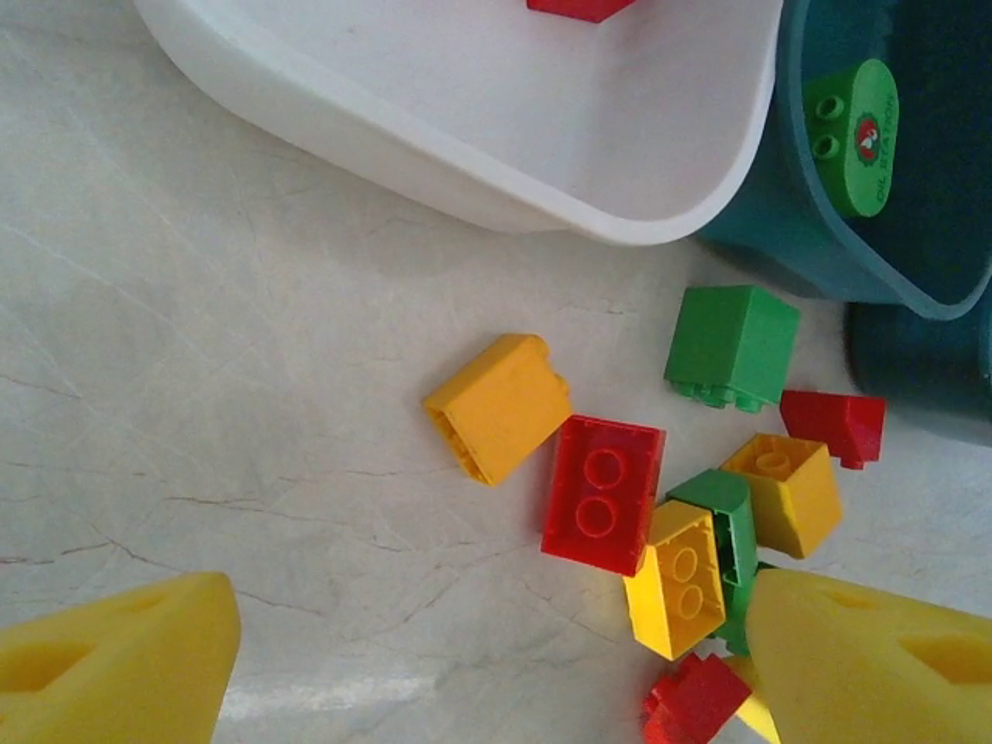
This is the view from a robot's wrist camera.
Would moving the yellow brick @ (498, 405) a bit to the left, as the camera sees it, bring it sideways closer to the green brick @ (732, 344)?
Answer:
no
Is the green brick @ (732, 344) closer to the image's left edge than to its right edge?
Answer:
no
